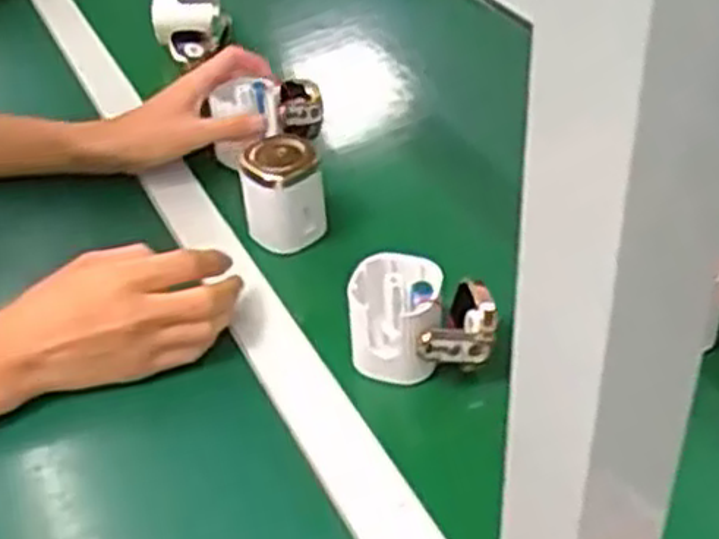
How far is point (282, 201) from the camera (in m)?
0.715
